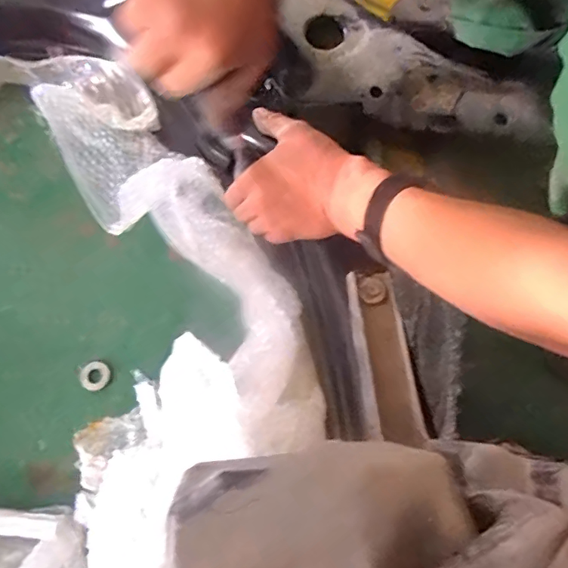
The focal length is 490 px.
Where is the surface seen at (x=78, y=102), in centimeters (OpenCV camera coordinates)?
(-23.2, -20.5, 55.1)

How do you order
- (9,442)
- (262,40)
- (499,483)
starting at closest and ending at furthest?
(499,483), (262,40), (9,442)

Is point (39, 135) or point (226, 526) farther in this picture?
point (39, 135)

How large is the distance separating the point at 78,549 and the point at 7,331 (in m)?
0.224

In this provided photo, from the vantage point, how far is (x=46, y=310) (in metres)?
0.513

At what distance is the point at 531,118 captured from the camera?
1.705 feet

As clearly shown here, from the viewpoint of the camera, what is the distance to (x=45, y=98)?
52.6 centimetres

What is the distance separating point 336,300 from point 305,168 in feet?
0.395

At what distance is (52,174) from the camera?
57.6 centimetres

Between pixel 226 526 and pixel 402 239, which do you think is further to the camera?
pixel 402 239

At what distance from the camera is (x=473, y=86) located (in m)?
0.528

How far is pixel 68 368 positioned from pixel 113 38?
0.374 metres

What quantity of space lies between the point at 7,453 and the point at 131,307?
18.0cm

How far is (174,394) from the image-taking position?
411mm

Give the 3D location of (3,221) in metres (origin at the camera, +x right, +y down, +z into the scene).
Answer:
(-0.318, -0.071, 0.554)

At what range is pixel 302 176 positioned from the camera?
16.59 inches

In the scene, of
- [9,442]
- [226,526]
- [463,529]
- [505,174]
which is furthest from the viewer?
[505,174]

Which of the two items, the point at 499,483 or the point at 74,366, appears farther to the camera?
the point at 74,366

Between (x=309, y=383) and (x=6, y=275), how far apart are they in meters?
0.352

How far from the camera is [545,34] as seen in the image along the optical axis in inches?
19.62

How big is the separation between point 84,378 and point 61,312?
0.077 m

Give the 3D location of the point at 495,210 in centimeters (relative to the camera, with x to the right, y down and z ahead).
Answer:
(13.3, -4.6, 30.6)

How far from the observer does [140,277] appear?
526 mm
